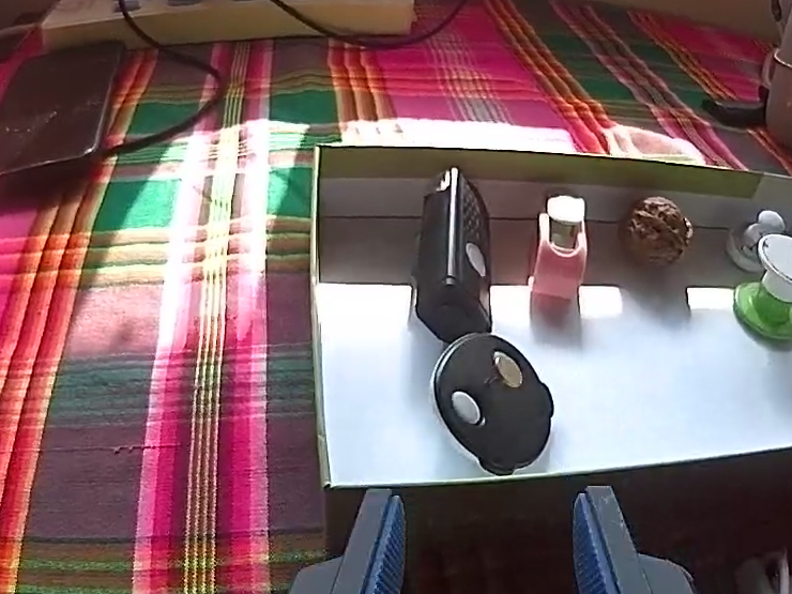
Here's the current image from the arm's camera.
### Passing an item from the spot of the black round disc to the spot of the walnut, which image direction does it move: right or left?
Right.

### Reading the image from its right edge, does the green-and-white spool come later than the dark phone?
No.

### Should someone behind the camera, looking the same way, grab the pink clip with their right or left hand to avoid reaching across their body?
Right.

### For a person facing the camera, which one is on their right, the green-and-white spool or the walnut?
The walnut.

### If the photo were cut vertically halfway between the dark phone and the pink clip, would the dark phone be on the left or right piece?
Left.

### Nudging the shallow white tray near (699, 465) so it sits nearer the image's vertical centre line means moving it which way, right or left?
Left.

